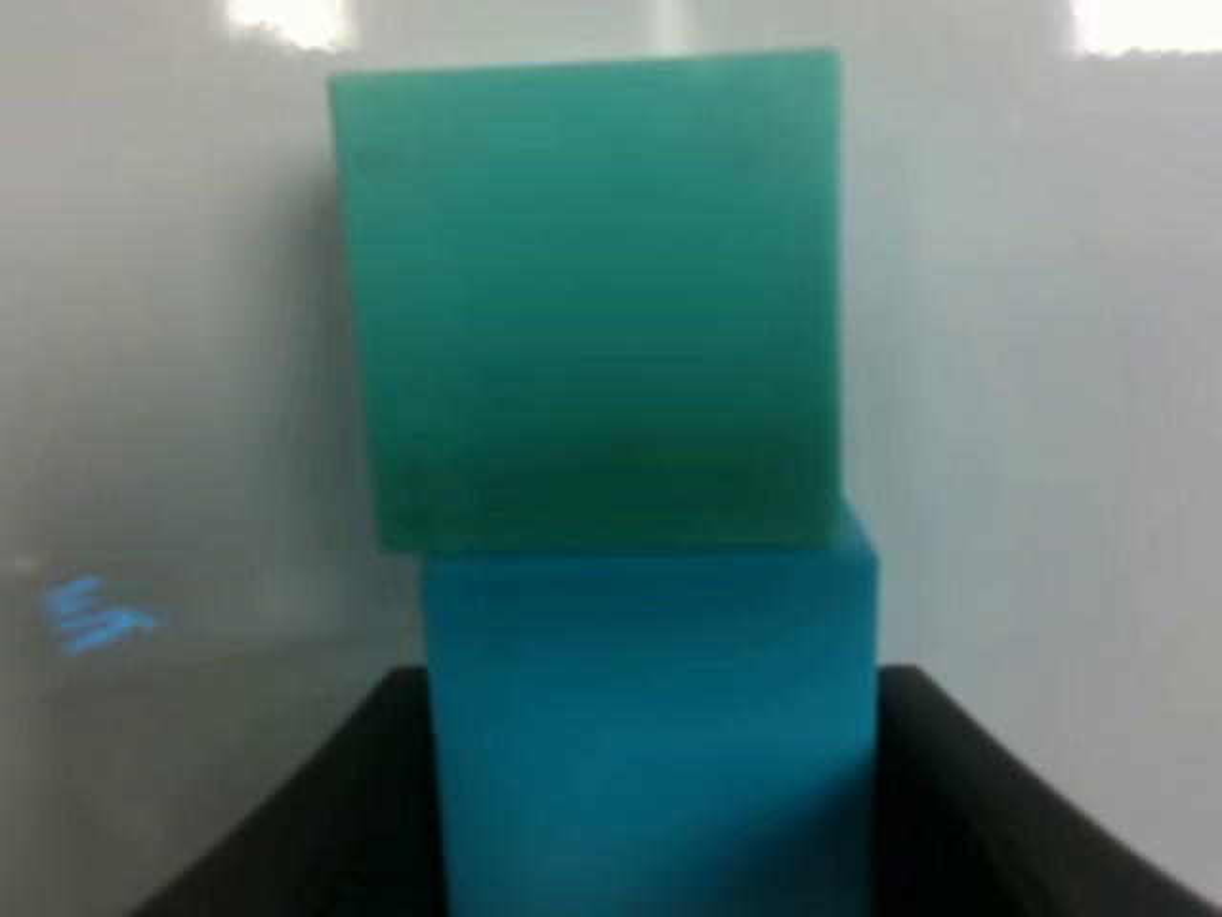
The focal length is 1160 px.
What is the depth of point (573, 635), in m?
0.10
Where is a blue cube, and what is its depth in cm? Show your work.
Location: (650, 726)
Opposite edges: (434, 726), (875, 726)
Apparent size = 875 - 434 = 441 px
Real size ≈ 4.0 cm
Distance from the camera = focal length × real size / apparent size = 1160 × 4.0 / 441 = 10.5 cm
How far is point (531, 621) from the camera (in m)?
0.10
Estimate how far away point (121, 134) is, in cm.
12.6
